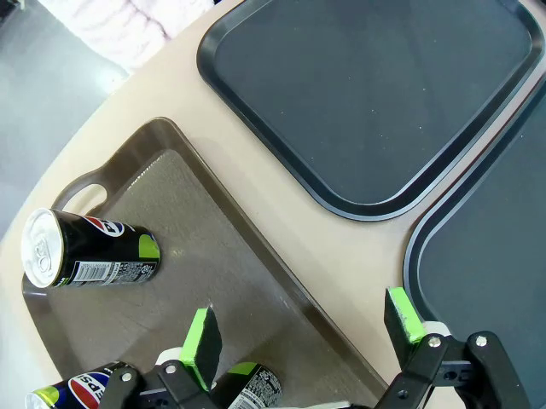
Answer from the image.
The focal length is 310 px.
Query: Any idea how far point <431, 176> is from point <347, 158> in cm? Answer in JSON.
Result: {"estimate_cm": 7.2}
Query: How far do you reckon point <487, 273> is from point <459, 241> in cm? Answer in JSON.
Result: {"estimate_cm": 3.9}
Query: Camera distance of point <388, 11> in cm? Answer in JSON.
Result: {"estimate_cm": 25.3}
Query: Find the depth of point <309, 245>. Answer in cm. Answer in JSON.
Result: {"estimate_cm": 24.5}
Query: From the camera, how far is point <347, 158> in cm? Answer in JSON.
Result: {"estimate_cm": 24.6}
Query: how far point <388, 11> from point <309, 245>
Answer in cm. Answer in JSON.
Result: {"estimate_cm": 25.2}
